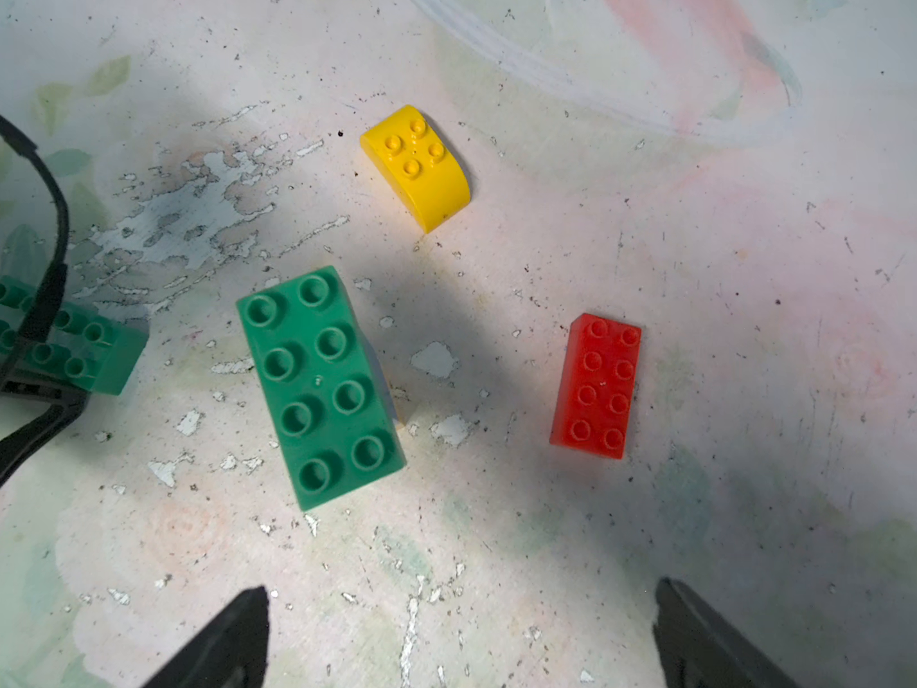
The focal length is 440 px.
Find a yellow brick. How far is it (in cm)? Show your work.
Position in the image: (405, 147)
Edges: (392, 186), (445, 146)
Span in the image = √((445 − 392)² + (186 − 146)²) = 66 px
Actual span ≈ 3.5 cm
Distance = focal length × actual span ÷ span in the image = 440 × 3.5 ÷ 66 = 23.3 cm
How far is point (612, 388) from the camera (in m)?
0.22
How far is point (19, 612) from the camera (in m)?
0.20
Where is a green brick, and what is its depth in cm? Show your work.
Position in the image: (324, 383)
Edges: (290, 280), (356, 488)
Span in the image = √((356 − 290)² + (488 − 280)²) = 218 px
Actual span ≈ 6.2 cm
Distance = focal length × actual span ÷ span in the image = 440 × 6.2 ÷ 218 = 12.5 cm
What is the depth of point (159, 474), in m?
0.21
